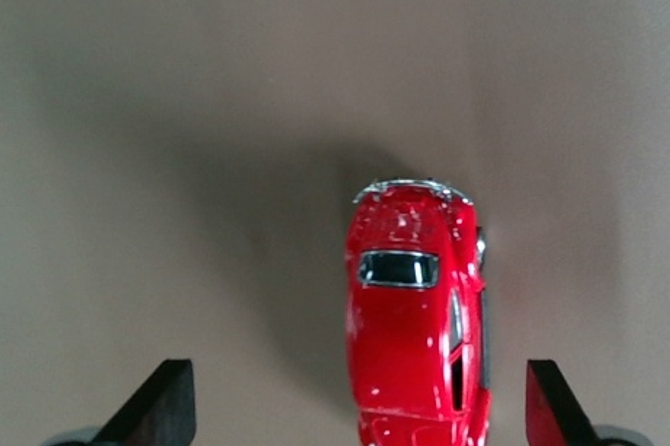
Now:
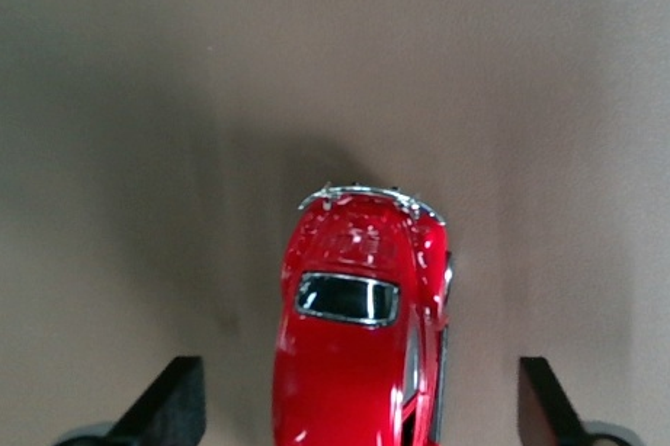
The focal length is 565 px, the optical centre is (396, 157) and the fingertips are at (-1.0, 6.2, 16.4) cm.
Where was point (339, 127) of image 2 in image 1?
[379, 130]
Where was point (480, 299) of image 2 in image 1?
[510, 263]
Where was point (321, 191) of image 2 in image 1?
[371, 186]
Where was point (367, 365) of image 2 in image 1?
[419, 321]
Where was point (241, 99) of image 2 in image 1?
[298, 116]
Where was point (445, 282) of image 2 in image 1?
[478, 251]
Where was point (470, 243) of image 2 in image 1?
[497, 217]
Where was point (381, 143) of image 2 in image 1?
[415, 140]
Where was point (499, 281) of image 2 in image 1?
[524, 247]
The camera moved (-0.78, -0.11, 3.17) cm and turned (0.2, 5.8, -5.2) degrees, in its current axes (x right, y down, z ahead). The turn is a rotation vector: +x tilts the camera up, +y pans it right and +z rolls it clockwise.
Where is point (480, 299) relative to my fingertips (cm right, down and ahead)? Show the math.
Same point in image 1: (510, 263)
Lens distortion: small
With the camera's turn undone = (510, 263) rotated by (-0.2, -5.8, 5.2) degrees = (442, 271)
Shift in x = 442 - 480 = -38 px
Pixels from centre = 442 - 396 = 46 px
Depth = (focal length * move right - pixels from centre * move ahead) / shift = (565 * (-0.78) - 46 * 3.17) / (-38) = (-440.7 - 145.82) / (-38) = -586.52 / (-38) = 15.4 cm
Right of the camera = (x - centre x) * depth / focal length = (480 - 396) * 15.4 / 565 = 2.3 cm
Down from the camera = (y - centre y) * depth / focal length = (299 - 157) * 15.4 / 565 = 3.9 cm
Offset = (right, down, depth) - fingertips = (2.3, 3.9, 15.4) - (-1.0, 6.2, 16.4) = (3.3, -2.3, -1.0) cm
Between the fingers? no
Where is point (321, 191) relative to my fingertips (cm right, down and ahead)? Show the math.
Same point in image 1: (371, 186)
Lens distortion: small, but the parallax is too slight for a reliable depth
Depth ~ 15.6 cm
Right of the camera = (x - centre x) * depth / focal length = (321 - 396) * 15.6 / 565 = -2.1 cm
Down from the camera = (y - centre y) * depth / focal length = (191 - 157) * 15.6 / 565 = 0.9 cm
Offset = (right, down, depth) - fingertips = (-2.1, 0.9, 15.6) - (-1.0, 6.2, 16.4) = (-1.1, -5.3, -0.8) cm
Between the fingers? no
